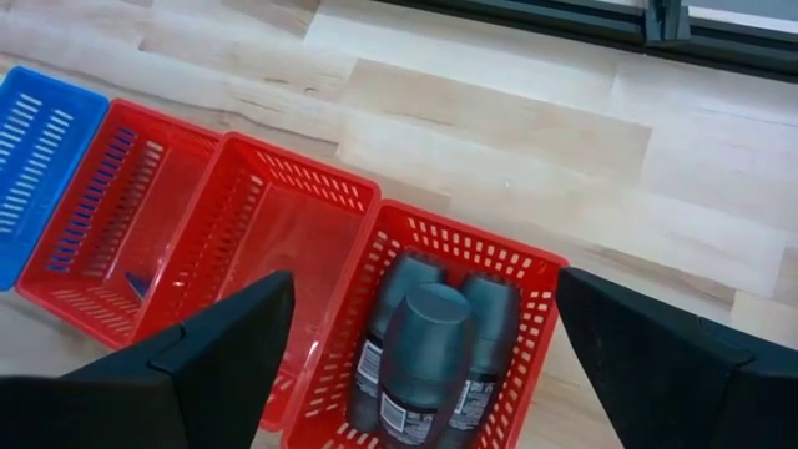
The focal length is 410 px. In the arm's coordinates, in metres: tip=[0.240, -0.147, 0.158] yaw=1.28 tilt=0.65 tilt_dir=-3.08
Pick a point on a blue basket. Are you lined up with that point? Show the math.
Blue basket: at (51, 111)
Where the gripper would land if it went straight down: (465, 305)
Gap right in the picture ≈ -0.344 m
Gap up in the picture ≈ 0.163 m
Picture right, in the arm's axes = (cos(yaw), sin(yaw)) = (cos(1.28), sin(1.28)) = (0.287, 0.958)
Picture up, in the arm's axes = (-sin(yaw), cos(yaw)) = (-0.958, 0.287)
Move = gap right × picture right + gap up × picture up = -0.344 × (0.287, 0.958) + 0.163 × (-0.958, 0.287) = (-0.255, -0.283) m
Goal = tip + move = (0.240, -0.147) + (-0.255, -0.283) = (-0.015, -0.430) m
Length of the move = √((-0.255)² + (-0.283)²) = 0.381 m
Lined up (within 0.02 m)? 0.381 ≥ 0.02, so no
